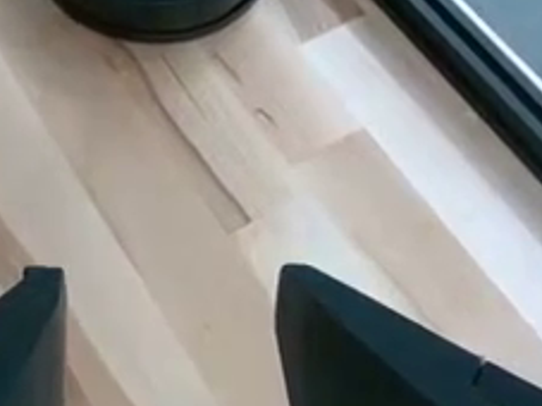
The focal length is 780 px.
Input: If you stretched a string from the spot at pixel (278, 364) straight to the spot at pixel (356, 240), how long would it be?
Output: 68 mm
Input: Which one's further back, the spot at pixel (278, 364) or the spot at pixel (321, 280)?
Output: The spot at pixel (278, 364)
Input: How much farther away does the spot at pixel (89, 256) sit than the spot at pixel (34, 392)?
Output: 255 mm
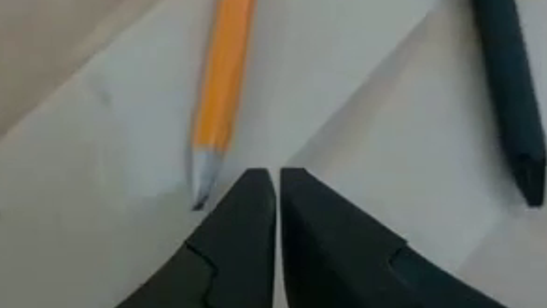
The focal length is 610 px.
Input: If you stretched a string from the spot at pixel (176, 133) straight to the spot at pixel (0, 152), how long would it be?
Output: 35 mm
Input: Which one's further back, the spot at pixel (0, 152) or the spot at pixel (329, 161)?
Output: The spot at pixel (329, 161)
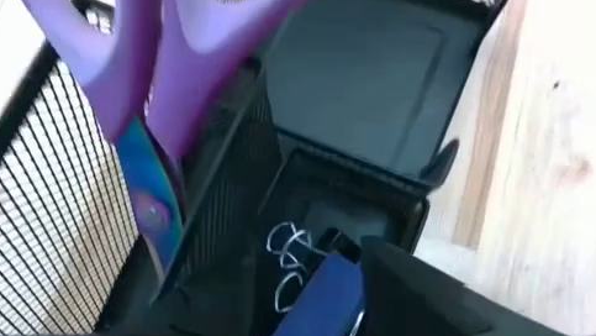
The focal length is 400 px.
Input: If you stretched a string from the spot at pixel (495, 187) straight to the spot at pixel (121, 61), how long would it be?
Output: 161 mm
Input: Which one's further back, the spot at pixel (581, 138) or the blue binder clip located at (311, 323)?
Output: The spot at pixel (581, 138)
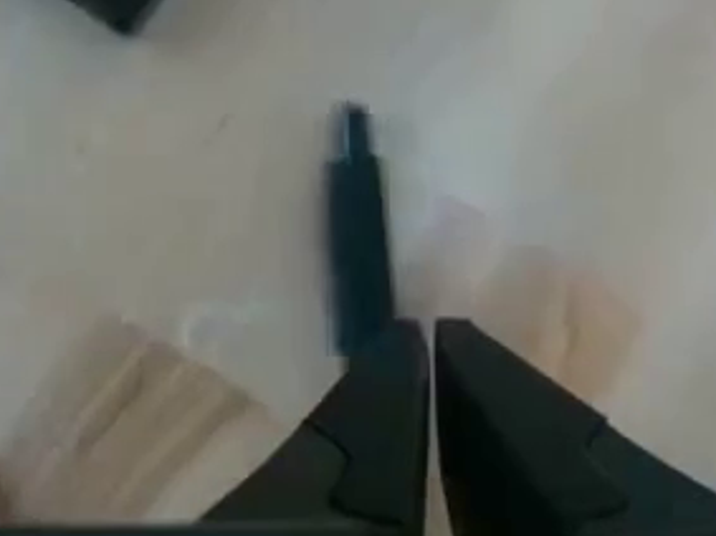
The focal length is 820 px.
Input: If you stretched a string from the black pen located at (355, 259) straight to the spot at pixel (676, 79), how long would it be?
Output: 70 mm
